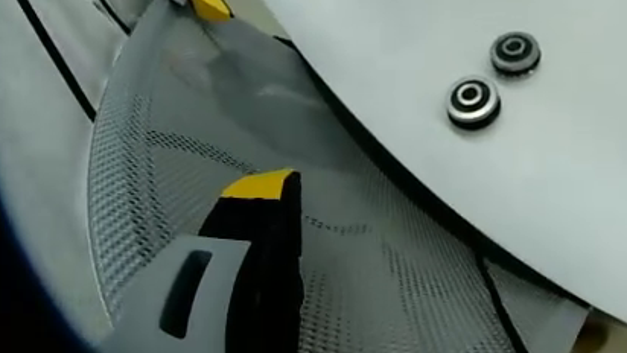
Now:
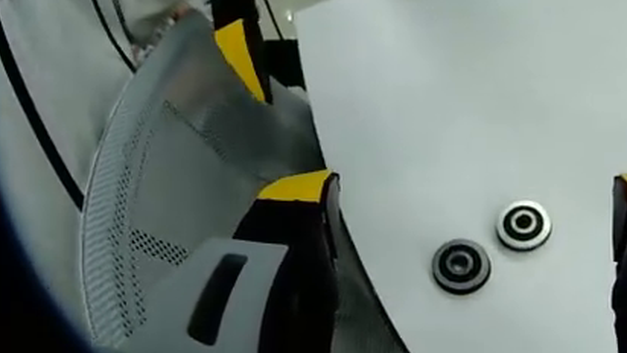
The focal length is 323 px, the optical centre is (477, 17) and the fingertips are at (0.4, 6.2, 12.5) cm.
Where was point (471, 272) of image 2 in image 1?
[481, 101]
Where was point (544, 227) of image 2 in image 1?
[533, 50]
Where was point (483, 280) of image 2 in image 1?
[493, 109]
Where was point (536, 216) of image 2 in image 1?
[524, 41]
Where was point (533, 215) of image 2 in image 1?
[521, 41]
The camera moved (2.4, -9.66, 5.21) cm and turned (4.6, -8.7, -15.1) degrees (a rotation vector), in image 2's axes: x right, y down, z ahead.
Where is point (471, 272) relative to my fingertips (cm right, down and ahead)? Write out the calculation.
In image 1: (481, 101)
Lens distortion: too large to triangulate
Depth ≈ 17.5 cm
Right of the camera ≈ -0.4 cm
Down from the camera ≈ 18.0 cm
From the fingertips = (right, down, depth) - fingertips = (-0.4, 18.0, 17.5) - (0.4, 6.2, 12.5) = (-0.8, 11.8, 5.0) cm
Is that point where the fingertips would close? no
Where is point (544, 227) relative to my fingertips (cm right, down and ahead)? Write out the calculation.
In image 1: (533, 50)
Lens distortion: too large to triangulate
Depth ≈ 20.1 cm
Right of the camera ≈ 5.0 cm
Down from the camera ≈ 15.8 cm
From the fingertips = (right, down, depth) - fingertips = (5.0, 15.8, 20.1) - (0.4, 6.2, 12.5) = (4.6, 9.6, 7.6) cm
Is that point where the fingertips would close? no
